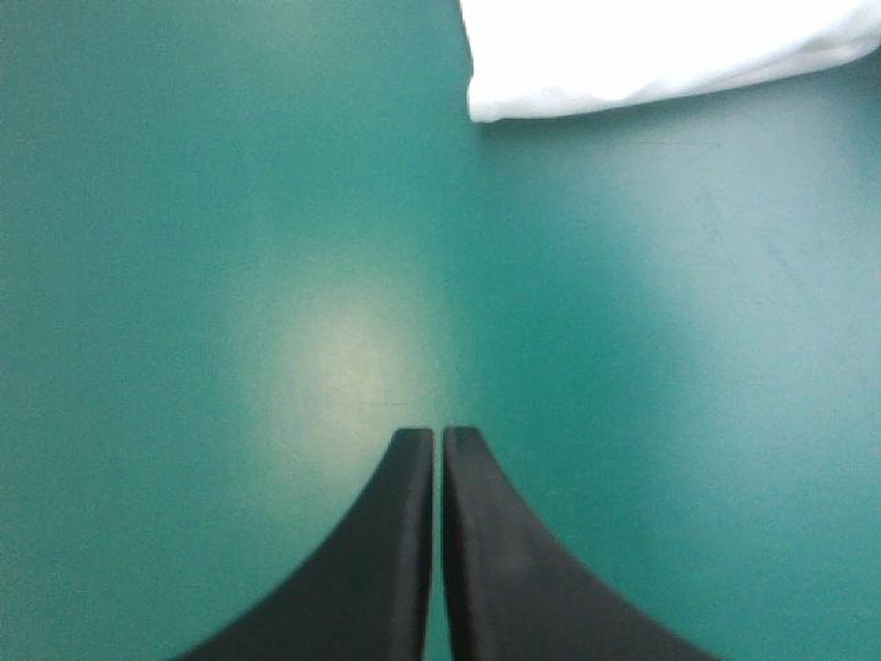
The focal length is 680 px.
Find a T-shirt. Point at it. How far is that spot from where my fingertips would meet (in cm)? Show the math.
Where the fingertips would meet: at (444, 475), depth ≈ 12.0 cm
T-shirt: at (646, 54), depth ≈ 23.9 cm
Ahead = object depth - fingertip depth = 23.9 - 12.0 = 11.9 cm
Right of the fingertips ≈ 7.2 cm
Down from the fingertips ≈ -11.6 cm
Total distance = sqrt(ahead^2 + right^2 + down^2) = sqrt(11.9^2 + 7.2^2 + (-11.6)^2) = 18.1 cm
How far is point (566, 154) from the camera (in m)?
0.265
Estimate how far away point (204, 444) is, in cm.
31.1
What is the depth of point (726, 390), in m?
0.256
